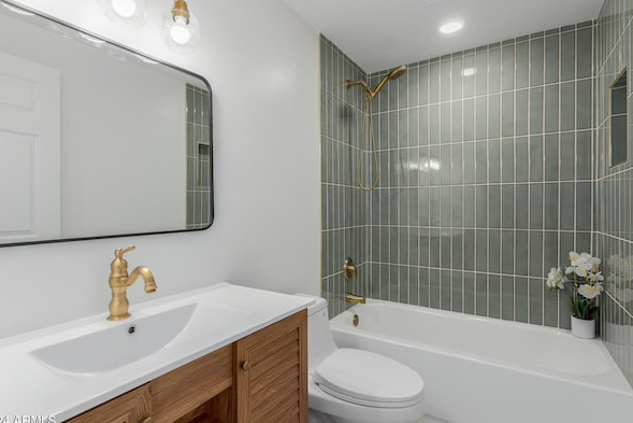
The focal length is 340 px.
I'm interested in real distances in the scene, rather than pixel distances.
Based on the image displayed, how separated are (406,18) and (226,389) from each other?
2179 millimetres

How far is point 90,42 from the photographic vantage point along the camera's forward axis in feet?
3.57

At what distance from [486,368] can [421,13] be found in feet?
6.66

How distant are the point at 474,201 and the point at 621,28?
4.01 ft

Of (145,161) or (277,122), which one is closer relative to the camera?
(145,161)

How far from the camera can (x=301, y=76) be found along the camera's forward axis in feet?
6.86

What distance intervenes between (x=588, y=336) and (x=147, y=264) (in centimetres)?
246

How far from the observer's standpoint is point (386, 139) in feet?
9.27

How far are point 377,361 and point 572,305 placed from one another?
4.43 ft

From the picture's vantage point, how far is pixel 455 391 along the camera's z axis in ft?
5.96

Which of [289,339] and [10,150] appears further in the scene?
[289,339]

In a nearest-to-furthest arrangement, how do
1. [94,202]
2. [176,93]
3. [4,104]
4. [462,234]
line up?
[4,104]
[94,202]
[176,93]
[462,234]

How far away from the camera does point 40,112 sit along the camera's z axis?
0.98 metres

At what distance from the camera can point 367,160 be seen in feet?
9.40

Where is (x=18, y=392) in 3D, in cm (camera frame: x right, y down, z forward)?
(-56, 34, 65)

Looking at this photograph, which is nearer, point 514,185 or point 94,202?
point 94,202

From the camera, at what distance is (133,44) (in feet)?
3.97

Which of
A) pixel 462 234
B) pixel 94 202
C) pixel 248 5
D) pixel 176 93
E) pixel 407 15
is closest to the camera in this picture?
pixel 94 202

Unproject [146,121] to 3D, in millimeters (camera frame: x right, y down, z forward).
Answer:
(-621, -331, 1253)

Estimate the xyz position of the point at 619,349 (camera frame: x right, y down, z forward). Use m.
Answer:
(1.50, 0.68, 1.64)

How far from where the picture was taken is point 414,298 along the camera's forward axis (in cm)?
271

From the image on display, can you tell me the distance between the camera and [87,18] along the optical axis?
3.57 ft

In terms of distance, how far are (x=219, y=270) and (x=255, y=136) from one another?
2.26 feet
